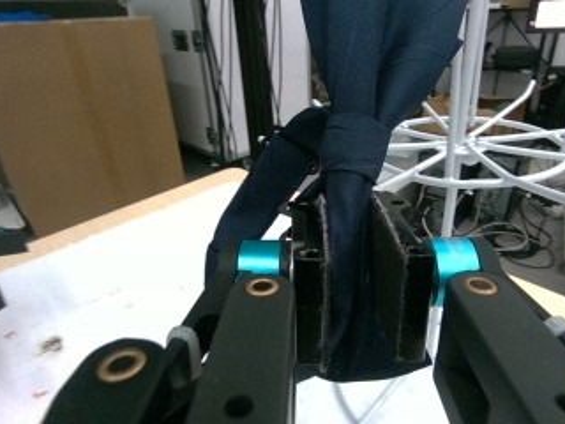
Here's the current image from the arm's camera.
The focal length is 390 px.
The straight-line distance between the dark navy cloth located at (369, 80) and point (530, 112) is 2.76 m.
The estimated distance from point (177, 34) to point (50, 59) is 0.72 m.
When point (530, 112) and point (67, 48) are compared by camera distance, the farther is point (530, 112).
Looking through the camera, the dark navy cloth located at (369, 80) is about 0.09 m away.
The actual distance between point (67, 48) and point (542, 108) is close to 2.55 m.
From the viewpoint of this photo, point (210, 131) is 2.29 m away.
